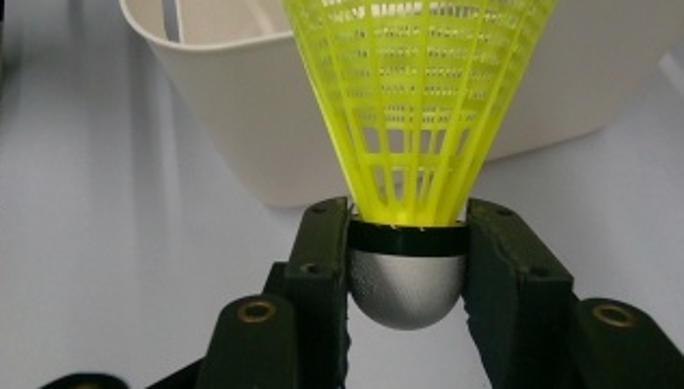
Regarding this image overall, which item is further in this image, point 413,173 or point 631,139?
point 631,139

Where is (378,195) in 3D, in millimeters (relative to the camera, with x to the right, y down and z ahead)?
(7, 0, 90)

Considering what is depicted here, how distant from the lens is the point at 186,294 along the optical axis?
0.270 metres

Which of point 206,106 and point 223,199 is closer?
point 206,106

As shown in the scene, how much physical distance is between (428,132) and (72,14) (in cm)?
39.1

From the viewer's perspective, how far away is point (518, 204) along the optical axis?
11.02 inches

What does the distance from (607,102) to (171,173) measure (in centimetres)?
26.6

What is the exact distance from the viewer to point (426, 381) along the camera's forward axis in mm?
239

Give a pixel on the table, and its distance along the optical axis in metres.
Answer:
[119,223], 0.294 metres

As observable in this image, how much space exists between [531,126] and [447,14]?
0.199 metres

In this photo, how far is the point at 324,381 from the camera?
0.076 meters

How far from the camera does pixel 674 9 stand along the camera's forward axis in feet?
0.629

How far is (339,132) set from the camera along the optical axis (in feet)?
0.295

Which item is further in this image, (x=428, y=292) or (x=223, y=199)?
(x=223, y=199)

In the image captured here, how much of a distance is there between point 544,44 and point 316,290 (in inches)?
6.40

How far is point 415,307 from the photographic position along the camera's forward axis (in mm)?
92

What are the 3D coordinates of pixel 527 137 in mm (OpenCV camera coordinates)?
(108, -33, 267)

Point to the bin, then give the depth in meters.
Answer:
[227,104], 0.184 meters

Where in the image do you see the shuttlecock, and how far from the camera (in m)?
(406,266), 0.090 m

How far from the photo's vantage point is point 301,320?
0.074 m
